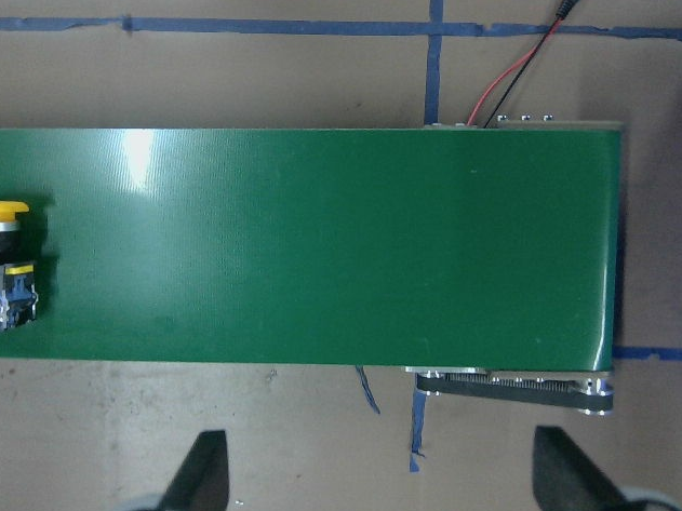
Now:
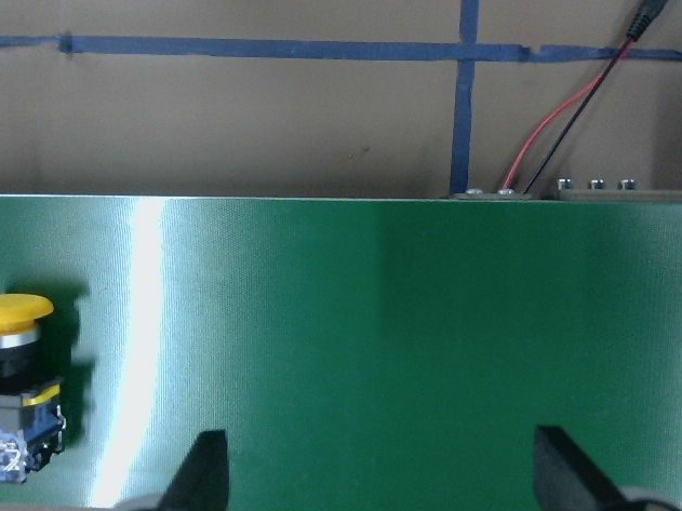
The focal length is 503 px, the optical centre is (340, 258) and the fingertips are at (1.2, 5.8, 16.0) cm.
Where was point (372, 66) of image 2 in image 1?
[363, 40]
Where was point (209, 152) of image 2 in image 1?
[234, 105]
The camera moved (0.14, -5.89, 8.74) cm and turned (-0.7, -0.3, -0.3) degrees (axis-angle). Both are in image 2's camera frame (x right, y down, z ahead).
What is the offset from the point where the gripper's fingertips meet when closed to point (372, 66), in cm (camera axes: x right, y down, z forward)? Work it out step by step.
In image 1: (363, 40)
Lens distortion: small
Without the rotation = (363, 40) rotated by (0.7, 0.3, 0.3) degrees = (367, 33)
Parallax in y = 33 - 66 = -33 px
Pixels from centre = 33 - 258 = -225 px
Depth = (focal length * move down - pixels from centre * move ahead) / parallax = (503 * (-5.89) - (-225) * 8.74) / (-33) = (-2962.67 - (-1966.5)) / (-33) = -996.17 / (-33) = 30.2 cm
Right of the camera = (x - centre x) * depth / focal length = (372 - 340) * 30.2 / 503 = 1.9 cm
Down from the camera = (y - centre y) * depth / focal length = (66 - 258) * 30.2 / 503 = -11.5 cm
Offset = (right, down, depth) - fingertips = (1.9, -11.5, 30.2) - (1.2, 5.8, 16.0) = (0.7, -17.3, 14.2) cm
Between the fingers? no
